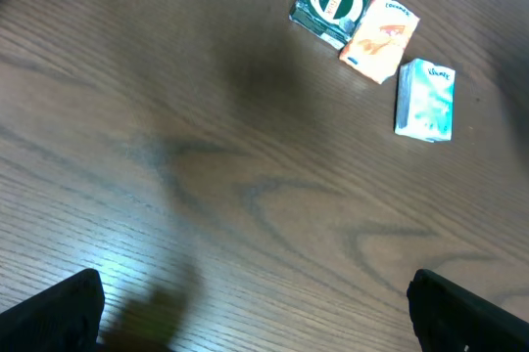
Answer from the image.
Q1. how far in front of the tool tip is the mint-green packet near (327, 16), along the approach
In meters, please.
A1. 0.255 m.

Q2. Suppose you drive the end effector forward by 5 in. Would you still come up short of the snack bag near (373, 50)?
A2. Yes.

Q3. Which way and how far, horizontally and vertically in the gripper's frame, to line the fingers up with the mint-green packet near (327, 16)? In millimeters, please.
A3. Right by 69 mm / up by 77 mm.

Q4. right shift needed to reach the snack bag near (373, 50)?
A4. Yes.

